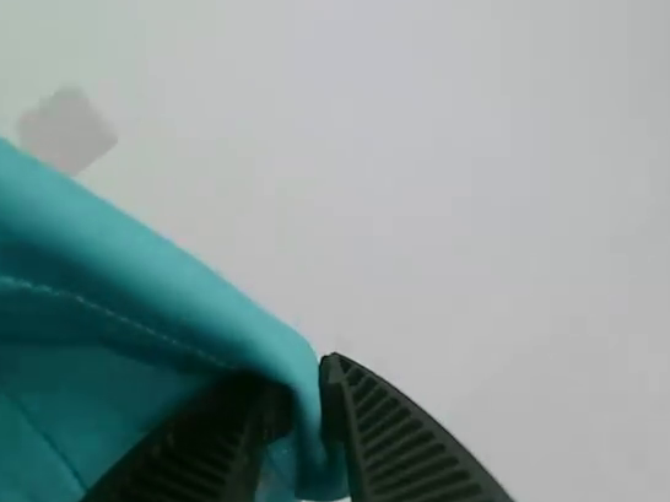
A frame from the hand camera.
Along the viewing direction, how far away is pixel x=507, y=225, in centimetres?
Somewhere near 59.0 centimetres.

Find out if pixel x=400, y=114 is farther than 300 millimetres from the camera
Yes.

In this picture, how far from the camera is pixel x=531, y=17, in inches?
Its depth is about 23.7 inches.

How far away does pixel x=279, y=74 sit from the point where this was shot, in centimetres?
The depth is 56.0 centimetres.

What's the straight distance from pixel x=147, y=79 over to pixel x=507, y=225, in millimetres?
Around 395 millimetres, point to point.

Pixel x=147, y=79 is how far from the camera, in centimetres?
About 54.5 centimetres.

